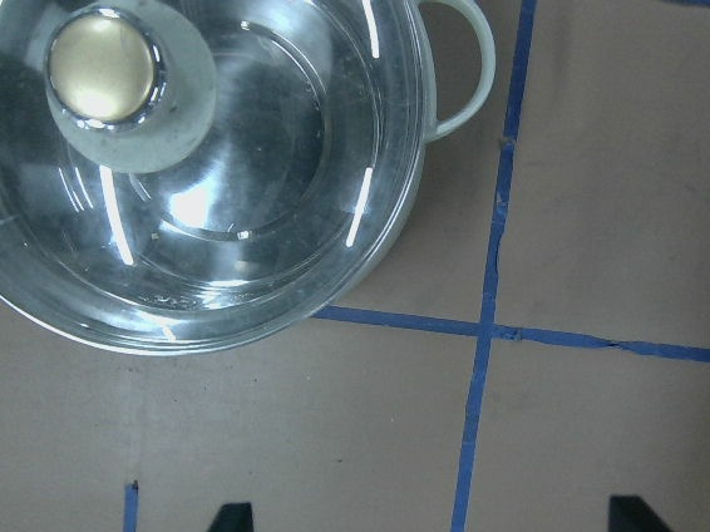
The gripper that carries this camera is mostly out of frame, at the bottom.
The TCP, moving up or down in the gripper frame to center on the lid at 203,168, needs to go 0.12 m up.
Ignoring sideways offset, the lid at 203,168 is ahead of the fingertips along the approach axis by 0.22 m.
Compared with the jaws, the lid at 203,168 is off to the left.
